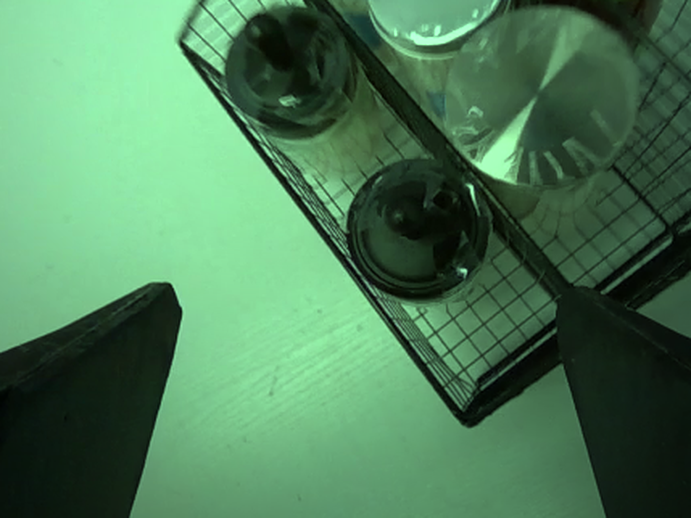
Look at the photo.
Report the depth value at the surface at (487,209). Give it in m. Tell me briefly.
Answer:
About 0.264 m from the camera.
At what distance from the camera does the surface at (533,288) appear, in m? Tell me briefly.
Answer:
Depth: 0.390 m.
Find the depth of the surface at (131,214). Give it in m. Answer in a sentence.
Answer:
Its depth is about 0.475 m.
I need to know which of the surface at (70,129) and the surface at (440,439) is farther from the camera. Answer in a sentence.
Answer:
The surface at (70,129) is more distant.
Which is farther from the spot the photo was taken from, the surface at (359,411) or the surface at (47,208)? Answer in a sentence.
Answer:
That's the surface at (47,208).
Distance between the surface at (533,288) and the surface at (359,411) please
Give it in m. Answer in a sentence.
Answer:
The distance is about 0.135 m.
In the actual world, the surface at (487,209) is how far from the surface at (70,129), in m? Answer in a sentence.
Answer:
I get 0.371 m.
